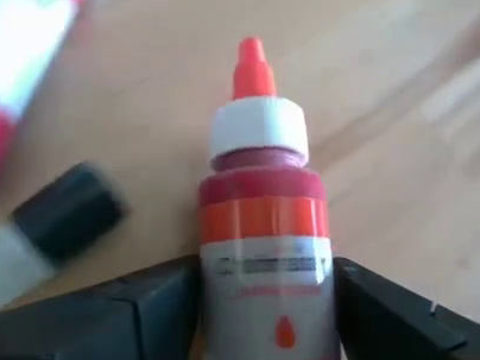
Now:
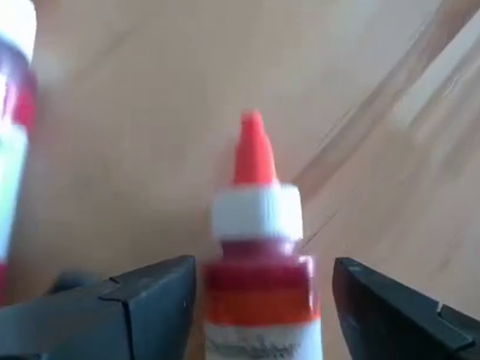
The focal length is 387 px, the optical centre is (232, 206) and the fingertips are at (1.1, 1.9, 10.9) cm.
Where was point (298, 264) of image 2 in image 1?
[310, 173]
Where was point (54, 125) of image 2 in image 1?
[91, 35]
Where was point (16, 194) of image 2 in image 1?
[44, 69]
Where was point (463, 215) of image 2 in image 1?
out of view
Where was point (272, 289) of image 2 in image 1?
[282, 195]
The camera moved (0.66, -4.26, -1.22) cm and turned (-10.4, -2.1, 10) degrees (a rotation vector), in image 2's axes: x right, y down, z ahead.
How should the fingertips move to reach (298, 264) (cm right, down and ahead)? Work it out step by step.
In image 1: (310, 173)
Lens distortion: small
Without the rotation = (310, 173) rotated by (10.4, 2.1, -10) degrees = (314, 85)
Shift in y = 85 − 264 = -179 px
Pixels from centre = 85 − 206 = -121 px
Depth = (focal length × move down − pixels from centre × move ahead) / shift = (387 × (-4.26) − (-121) × (-1.22)) / (-179) = (-1648.62 − 147.62) / (-179) = -1796.24 / (-179) = 10.0 cm
Right of the camera = (x − centre x) × depth / focal length = (298 − 232) × 10.0 / 387 = 1.7 cm
Down from the camera = (y − centre y) × depth / focal length = (264 − 206) × 10.0 / 387 = 1.5 cm
From the fingertips = (right, down, depth) − fingertips = (1.7, 1.5, 10.0) − (1.1, 1.9, 10.9) = (0.6, -0.4, -0.9) cm
If I closed now, would that point be between the fingertips? yes
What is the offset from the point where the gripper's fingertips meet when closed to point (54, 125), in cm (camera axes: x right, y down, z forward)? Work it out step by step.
In image 1: (91, 35)
Lens distortion: small
Without the rotation = (91, 35) rotated by (10.4, 2.1, -10) degrees = (58, -24)
Shift in y = -24 − 125 = -149 px
Pixels from centre = -24 − 206 = -230 px
Depth = (focal length × move down − pixels from centre × move ahead) / shift = (387 × (-4.26) − (-230) × (-1.22)) / (-149) = (-1648.62 − 280.6) / (-149) = -1929.22 / (-149) = 12.9 cm
Right of the camera = (x − centre x) × depth / focal length = (54 − 232) × 12.9 / 387 = -5.9 cm
Down from the camera = (y − centre y) × depth / focal length = (125 − 206) × 12.9 / 387 = -2.7 cm
From the fingertips = (right, down, depth) − fingertips = (-5.9, -2.7, 12.9) − (1.1, 1.9, 10.9) = (-7.0, -4.6, 2.0) cm
If I closed now, would that point be between the fingertips? no
